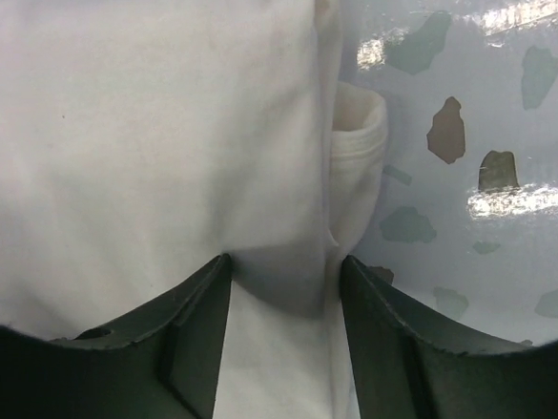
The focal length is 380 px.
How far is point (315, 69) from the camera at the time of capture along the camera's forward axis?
11.0 cm

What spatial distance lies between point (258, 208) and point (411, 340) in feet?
0.246

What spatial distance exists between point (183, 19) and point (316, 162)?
6.2cm

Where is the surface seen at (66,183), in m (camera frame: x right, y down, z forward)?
(-0.087, -0.010, 0.155)

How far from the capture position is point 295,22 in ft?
0.351

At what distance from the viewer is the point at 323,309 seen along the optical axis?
139mm

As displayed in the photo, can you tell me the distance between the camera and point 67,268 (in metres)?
0.173

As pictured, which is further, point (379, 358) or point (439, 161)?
point (439, 161)

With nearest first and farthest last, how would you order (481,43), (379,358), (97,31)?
(379,358) → (481,43) → (97,31)

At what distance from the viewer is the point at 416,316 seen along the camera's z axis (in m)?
0.084

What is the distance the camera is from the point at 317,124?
114mm

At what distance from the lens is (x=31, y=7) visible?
0.471 ft

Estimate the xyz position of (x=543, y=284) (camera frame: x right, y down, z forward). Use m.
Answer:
(0.093, 0.026, 0.128)

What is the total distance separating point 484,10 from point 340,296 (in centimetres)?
10.4

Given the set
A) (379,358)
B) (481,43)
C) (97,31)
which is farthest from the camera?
(97,31)

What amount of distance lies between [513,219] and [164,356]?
117 millimetres

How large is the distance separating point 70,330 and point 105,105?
0.387 ft

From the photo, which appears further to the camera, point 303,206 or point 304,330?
point 304,330

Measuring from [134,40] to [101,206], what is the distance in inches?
2.55

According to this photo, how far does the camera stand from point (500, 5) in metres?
0.107

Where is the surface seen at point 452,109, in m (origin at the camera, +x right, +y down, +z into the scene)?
(0.056, -0.032, 0.120)

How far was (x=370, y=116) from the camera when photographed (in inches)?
4.75

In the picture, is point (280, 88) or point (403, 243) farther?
point (403, 243)
